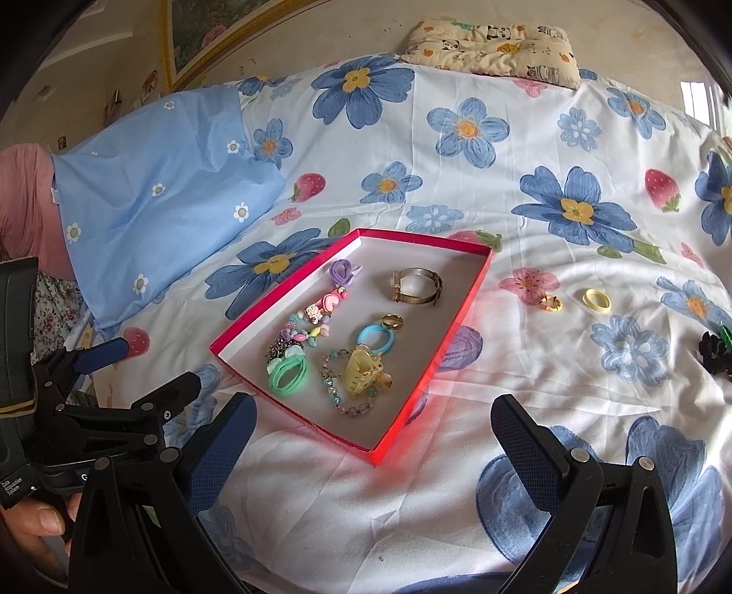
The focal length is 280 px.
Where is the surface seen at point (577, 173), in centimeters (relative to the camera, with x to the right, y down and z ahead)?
(44.3, -30.0, 42.9)

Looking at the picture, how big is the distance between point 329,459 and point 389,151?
2.030 ft

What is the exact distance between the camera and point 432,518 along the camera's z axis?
0.126 metres

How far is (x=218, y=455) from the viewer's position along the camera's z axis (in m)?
0.070

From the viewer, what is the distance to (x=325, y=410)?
214 millimetres

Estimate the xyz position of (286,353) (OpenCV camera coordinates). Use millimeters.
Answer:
(-78, 38, 250)

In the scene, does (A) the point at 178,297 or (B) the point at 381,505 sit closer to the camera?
(B) the point at 381,505

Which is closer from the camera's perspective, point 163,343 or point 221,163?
point 163,343

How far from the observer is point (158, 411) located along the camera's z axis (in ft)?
0.254

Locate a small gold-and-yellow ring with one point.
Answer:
(550,303)

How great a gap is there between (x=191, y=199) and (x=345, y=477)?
0.711m

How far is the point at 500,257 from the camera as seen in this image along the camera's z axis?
0.371 meters

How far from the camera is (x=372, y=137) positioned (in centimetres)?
56.5

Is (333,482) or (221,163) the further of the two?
(221,163)

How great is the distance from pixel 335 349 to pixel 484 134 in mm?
542

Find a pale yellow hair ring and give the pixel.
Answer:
[595, 302]

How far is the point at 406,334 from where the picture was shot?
0.872 feet

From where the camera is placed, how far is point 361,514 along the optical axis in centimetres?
13.7

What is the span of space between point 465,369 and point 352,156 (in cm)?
58.9
